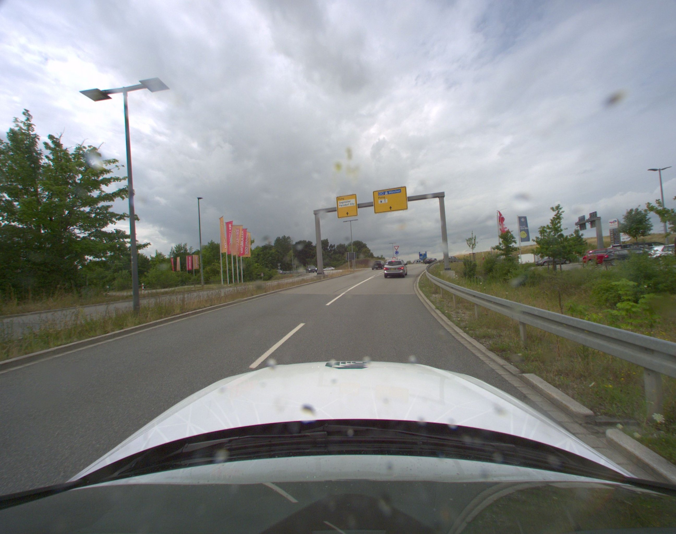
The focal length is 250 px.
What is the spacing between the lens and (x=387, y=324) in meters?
6.48

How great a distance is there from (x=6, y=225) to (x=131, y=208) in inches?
479

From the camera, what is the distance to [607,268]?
15.7m

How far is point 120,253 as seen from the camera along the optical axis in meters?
17.1

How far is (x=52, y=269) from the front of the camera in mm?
13084

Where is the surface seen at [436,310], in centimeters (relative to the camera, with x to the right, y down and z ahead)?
(296, 142, 801)

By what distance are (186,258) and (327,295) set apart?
2965 inches

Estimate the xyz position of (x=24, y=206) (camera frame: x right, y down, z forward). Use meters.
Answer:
(-18.45, -3.37, 14.67)

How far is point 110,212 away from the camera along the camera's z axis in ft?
60.8

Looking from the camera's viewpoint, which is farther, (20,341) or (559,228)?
(559,228)

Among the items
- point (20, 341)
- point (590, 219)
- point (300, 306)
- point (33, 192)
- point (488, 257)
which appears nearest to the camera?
point (20, 341)

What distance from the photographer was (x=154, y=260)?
79.8 m

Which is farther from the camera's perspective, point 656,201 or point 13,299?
point 13,299

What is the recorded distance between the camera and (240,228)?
3402cm

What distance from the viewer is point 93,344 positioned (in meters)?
5.07

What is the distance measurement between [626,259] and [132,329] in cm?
2078

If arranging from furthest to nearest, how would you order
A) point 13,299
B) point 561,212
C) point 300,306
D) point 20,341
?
point 561,212 > point 13,299 > point 300,306 > point 20,341

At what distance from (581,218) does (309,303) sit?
230 ft

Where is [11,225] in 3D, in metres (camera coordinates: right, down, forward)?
(-17.02, -2.02, 13.00)

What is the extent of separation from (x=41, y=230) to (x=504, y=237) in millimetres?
37412

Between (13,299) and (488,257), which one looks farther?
(488,257)

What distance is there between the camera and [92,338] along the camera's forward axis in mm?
5227

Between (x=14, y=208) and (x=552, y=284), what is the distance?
1398 inches
